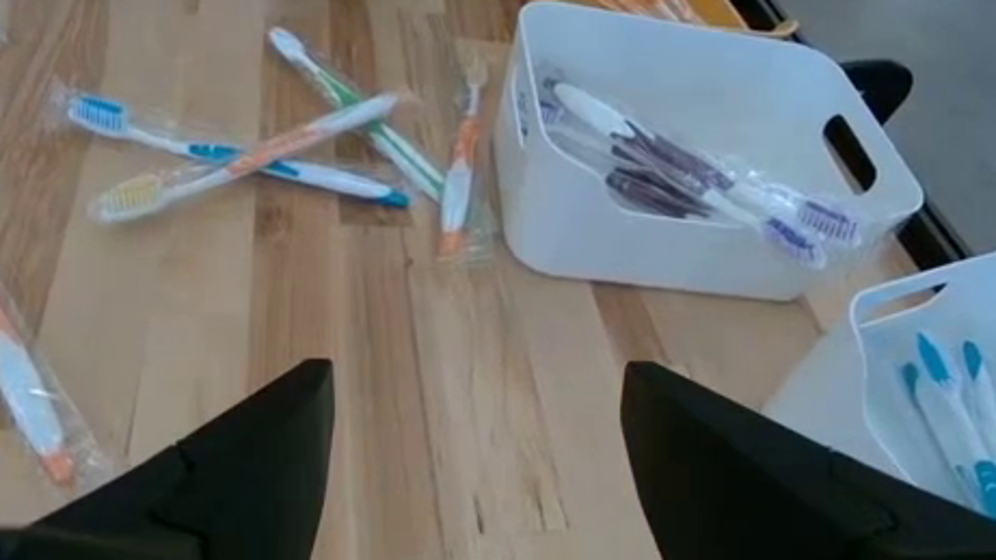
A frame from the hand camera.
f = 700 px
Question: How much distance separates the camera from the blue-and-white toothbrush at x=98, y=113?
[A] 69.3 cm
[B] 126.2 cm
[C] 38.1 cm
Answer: [C] 38.1 cm

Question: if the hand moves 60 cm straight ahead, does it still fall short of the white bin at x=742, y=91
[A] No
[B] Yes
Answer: [A] No

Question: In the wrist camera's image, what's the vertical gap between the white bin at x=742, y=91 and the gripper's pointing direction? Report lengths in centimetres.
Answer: Up 0.7 cm.

